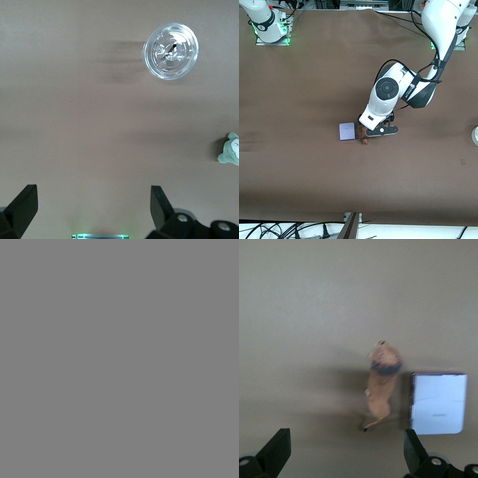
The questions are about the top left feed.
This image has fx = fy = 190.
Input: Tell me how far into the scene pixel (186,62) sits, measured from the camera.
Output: 0.357 metres
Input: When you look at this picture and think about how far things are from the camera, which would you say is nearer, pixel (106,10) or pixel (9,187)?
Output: Pixel (106,10)
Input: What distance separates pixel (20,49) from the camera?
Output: 0.459 metres
